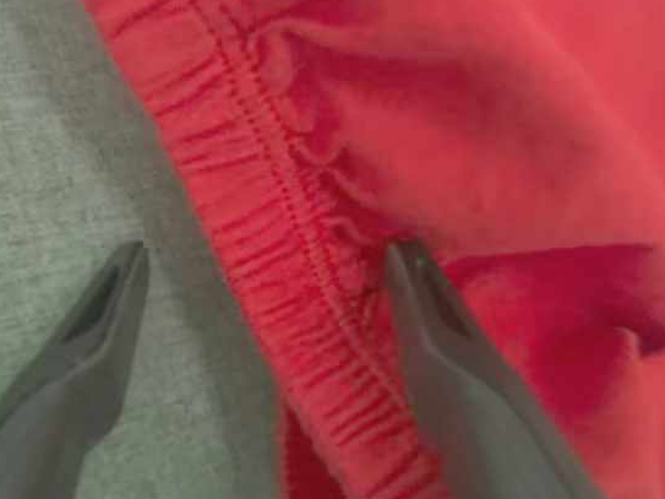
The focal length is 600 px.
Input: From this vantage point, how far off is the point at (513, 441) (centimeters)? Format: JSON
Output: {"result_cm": 7.2}
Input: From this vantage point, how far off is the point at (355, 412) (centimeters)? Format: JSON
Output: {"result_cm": 9.6}
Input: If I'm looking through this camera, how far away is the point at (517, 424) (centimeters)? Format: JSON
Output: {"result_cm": 7.3}
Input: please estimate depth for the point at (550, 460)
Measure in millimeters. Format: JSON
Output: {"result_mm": 69}
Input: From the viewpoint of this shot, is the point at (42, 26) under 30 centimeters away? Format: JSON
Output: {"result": true}
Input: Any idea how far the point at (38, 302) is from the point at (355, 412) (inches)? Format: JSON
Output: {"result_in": 2.2}
